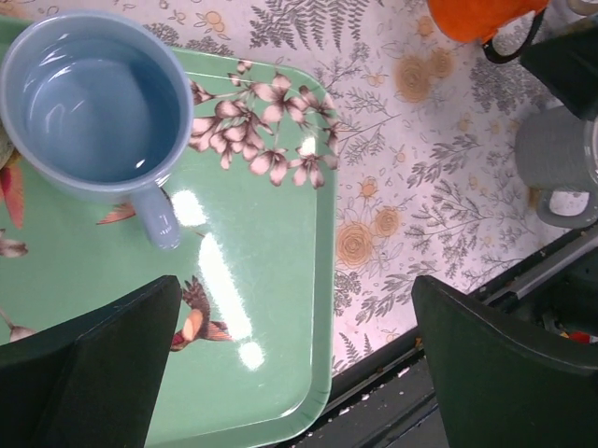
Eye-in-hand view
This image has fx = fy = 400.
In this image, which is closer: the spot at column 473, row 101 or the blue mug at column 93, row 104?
The blue mug at column 93, row 104
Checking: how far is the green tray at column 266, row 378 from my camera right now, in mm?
341 millimeters
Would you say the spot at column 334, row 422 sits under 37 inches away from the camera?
Yes
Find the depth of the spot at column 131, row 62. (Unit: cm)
27.0 centimeters
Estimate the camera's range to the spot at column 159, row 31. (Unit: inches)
11.7 inches
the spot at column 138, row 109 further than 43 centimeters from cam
No
